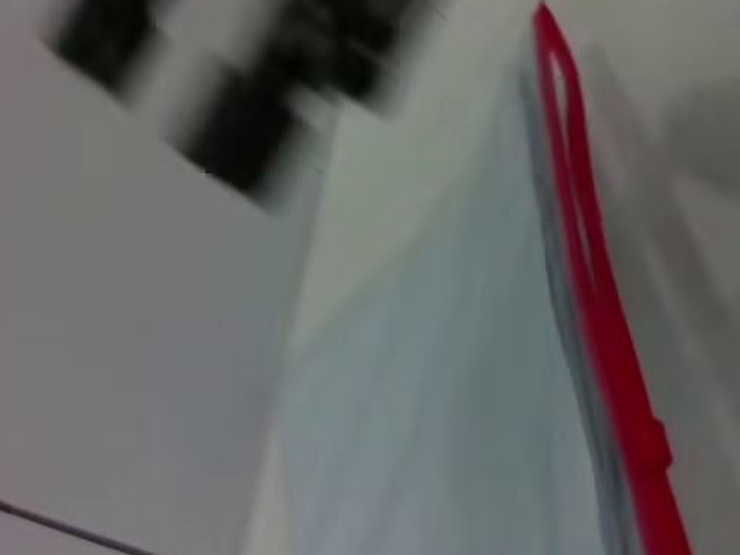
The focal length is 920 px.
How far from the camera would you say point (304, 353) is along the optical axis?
1.522 feet

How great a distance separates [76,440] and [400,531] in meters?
0.152

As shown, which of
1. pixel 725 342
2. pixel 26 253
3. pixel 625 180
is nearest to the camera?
pixel 725 342

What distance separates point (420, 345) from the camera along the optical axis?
0.382 m

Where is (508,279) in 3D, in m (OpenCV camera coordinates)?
(0.053, 0.001, 0.354)

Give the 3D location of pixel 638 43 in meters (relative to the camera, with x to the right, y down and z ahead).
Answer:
(0.105, -0.091, 0.363)

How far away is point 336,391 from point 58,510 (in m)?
0.126

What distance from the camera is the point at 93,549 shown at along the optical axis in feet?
1.281

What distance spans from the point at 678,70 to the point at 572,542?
0.566 ft

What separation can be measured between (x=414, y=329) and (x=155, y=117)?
183mm

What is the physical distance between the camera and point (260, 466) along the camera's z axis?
0.446 meters

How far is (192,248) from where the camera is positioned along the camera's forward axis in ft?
1.538

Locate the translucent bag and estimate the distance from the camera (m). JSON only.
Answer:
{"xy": [430, 508], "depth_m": 0.326}

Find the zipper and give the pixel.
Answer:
(605, 339)

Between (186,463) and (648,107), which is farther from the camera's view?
(186,463)

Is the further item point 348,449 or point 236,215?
point 236,215

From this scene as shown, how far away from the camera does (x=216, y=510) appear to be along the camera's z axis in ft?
1.433

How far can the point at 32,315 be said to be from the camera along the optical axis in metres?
0.399

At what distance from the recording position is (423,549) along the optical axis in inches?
12.55
